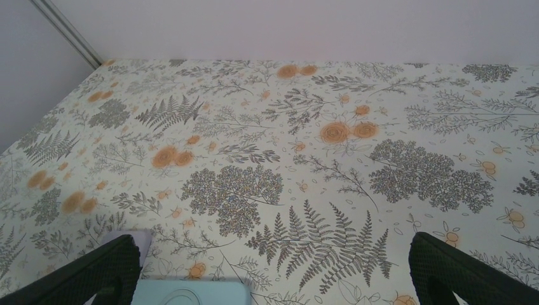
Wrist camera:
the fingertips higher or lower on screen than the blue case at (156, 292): higher
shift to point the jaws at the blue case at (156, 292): 135 millimetres left and 199 millimetres down
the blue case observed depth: 305 millimetres
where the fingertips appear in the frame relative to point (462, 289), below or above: above
